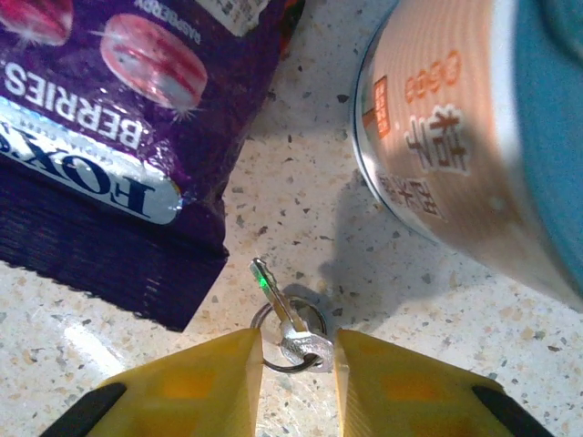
I need to know which of the key seen at (305,347) and the printed can seen at (437,137) is farther from the camera. Reply in plain English. -> The farther one is the key.
Is the spot at (258,190) nearer the camera than the spot at (205,280) is? -> no
does the spot at (176,388) sit further than 5 cm away from the lens -> yes
Okay, the spot at (19,345) versus the spot at (389,172): which one's closer to the camera? Reply in plain English. -> It's the spot at (389,172).
The printed can seen at (437,137) is how far from the key seen at (305,347)? Reply in plain English. -> Approximately 6.5 cm.
Distance, the spot at (176,388) to the spot at (205,280)? Reply in plain English. -> The distance is about 2.2 cm.
What distance separates the spot at (331,351) from the camera? Reply in plain English. -> That's 9.4 cm.
